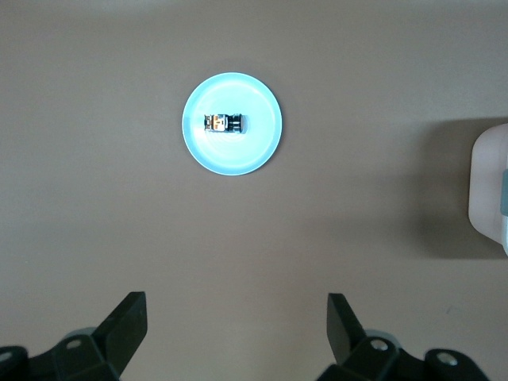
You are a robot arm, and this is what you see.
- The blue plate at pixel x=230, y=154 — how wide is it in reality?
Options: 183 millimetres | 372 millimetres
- 183 millimetres
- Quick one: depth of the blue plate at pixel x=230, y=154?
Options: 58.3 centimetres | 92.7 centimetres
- 58.3 centimetres
